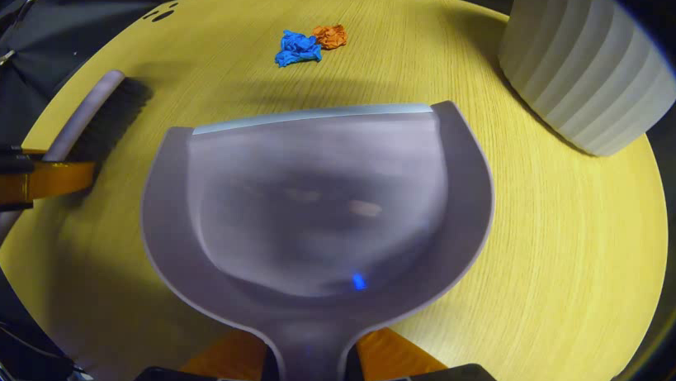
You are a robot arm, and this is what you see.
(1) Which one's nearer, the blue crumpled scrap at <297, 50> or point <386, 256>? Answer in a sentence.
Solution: The nearer one is point <386, 256>.
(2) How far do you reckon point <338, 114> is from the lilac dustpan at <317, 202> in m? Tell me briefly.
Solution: Roughly 0.068 m in a straight line.
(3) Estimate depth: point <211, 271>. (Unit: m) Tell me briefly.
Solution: About 0.134 m.
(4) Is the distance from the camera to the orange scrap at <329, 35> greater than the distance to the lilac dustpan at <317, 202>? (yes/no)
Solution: yes
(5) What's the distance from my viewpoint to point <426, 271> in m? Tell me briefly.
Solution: Estimated at 0.128 m.
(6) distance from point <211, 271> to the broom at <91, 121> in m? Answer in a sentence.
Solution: It's about 0.230 m.
